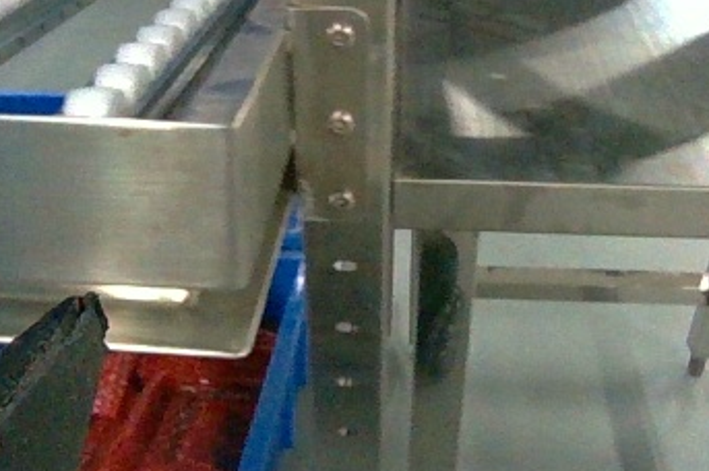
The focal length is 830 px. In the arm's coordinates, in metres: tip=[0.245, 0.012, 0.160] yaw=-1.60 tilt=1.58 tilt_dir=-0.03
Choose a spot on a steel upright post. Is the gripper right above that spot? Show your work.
Steel upright post: at (342, 32)
Going straight down, the gripper lands: below the image
Gap right in the image ~ -0.021 m
Gap up in the image ~ 0.296 m
Image right, in the arm's axes = (cos(yaw), sin(yaw)) = (cos(-1.60), sin(-1.60)) = (-0.029, -1.000)
Image up, in the arm's axes = (-sin(yaw), cos(yaw)) = (1.000, -0.029)
Move = gap right * image right + gap up * image up = -0.021 * (-0.029, -1.000) + 0.296 * (1.000, -0.029) = (0.297, 0.012) m
Goal = tip + move = (0.245, 0.012) + (0.297, 0.012) = (0.542, 0.024) m
Length of the move = sqrt(0.297**2 + 0.012**2) = 0.297 m
Lined up (within 0.02 m)? 0.297 >= 0.02, so no
